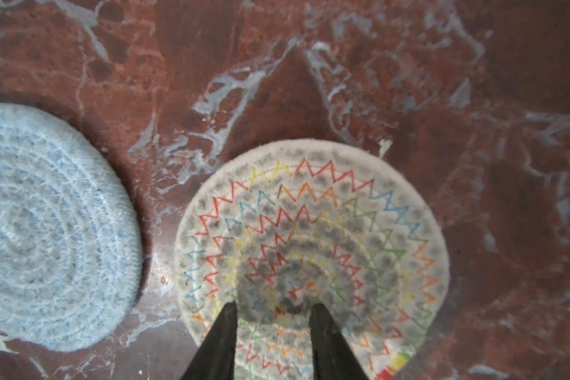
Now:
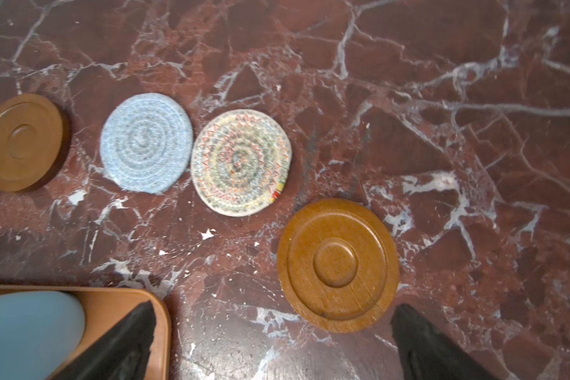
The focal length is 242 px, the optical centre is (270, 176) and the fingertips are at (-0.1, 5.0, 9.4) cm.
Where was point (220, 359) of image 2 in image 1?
out of view
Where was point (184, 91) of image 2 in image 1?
[108, 106]
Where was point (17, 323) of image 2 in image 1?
out of view
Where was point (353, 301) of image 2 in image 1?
out of view
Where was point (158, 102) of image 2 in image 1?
[37, 139]
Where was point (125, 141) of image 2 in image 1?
out of view
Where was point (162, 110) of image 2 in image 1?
[51, 164]
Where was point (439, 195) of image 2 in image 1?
out of view
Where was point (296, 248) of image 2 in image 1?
out of view
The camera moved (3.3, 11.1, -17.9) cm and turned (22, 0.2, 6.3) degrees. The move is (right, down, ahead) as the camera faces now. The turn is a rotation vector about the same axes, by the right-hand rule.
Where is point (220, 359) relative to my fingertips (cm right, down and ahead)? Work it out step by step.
Match in image 1: out of view, so can't triangulate
Estimated depth ≈ 22.6 cm
Right of the camera ≈ -4.6 cm
Down from the camera ≈ 16.0 cm
Offset = (right, down, depth) - fingertips = (-4.6, 16.0, 22.6) - (-0.1, 5.0, 9.4) = (-4.5, 11.0, 13.2) cm
Is that point where the fingertips would close? no
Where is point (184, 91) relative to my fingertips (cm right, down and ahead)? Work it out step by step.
Match in image 1: (108, 106)
Lens distortion: small
Corrected for the turn = (108, 106) rotated by (-22, -0.2, -6.3) degrees = (109, 218)
Disparity in y = 218 - 91 = 127 px
Pixels from centre = 218 - 176 = 42 px
Depth = (focal length × move down - pixels from centre × move ahead) / disparity = (242 × 11.1 - 42 × (-17.9)) / 127 = (2686.2 - (-751.8)) / 127 = 3438 / 127 = 27.1 cm
Right of the camera ≈ -9.6 cm
Down from the camera ≈ -8.9 cm
Offset = (right, down, depth) - fingertips = (-9.6, -8.9, 27.1) - (-0.1, 5.0, 9.4) = (-9.5, -13.9, 17.7) cm
Is that point where the fingertips would close? no
